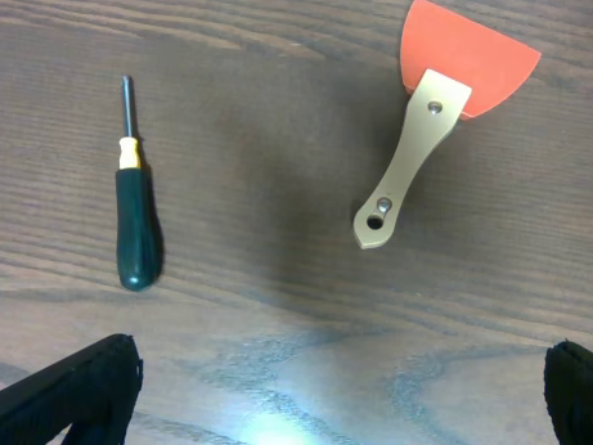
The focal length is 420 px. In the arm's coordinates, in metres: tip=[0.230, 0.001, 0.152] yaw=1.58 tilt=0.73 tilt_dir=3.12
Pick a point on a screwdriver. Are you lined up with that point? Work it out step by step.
Screwdriver: pixel (138, 241)
Spot straight below the gripper: (335, 342)
Gap right in the picture ~ -0.120 m
Gap up in the picture ~ 0.056 m
Picture right, in the arm's axes = (cos(yaw), sin(yaw)) = (cos(1.58), sin(1.58)) = (-0.009, 1.000)
Picture up, in the arm's axes = (-sin(yaw), cos(yaw)) = (-1.000, -0.009)
Move = gap right * picture right + gap up * picture up = -0.120 * (-0.009, 1.000) + 0.056 * (-1.000, -0.009) = (-0.055, -0.121) m
New position = tip + move = (0.230, 0.001) + (-0.055, -0.121) = (0.175, -0.120) m
Distance to move = sqrt((-0.055)**2 + (-0.121)**2) = 0.133 m
Lined up (within 0.02 m)? 0.133 >= 0.02, so no
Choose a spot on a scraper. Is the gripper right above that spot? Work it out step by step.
Scraper: pixel (466, 66)
Spot straight below the gripper: (335, 342)
Gap right in the picture ~ 0.087 m
Gap up in the picture ~ 0.184 m
Picture right, in the arm's axes = (cos(yaw), sin(yaw)) = (cos(1.58), sin(1.58)) = (-0.009, 1.000)
Picture up, in the arm's axes = (-sin(yaw), cos(yaw)) = (-1.000, -0.009)
Move = gap right * picture right + gap up * picture up = 0.087 * (-0.009, 1.000) + 0.184 * (-1.000, -0.009) = (-0.185, 0.085) m
New position = tip + move = (0.230, 0.001) + (-0.185, 0.085) = (0.045, 0.086) m
Distance to move = sqrt((-0.185)**2 + 0.085**2) = 0.204 m
Lined up (within 0.02 m)? 0.204 >= 0.02, so no
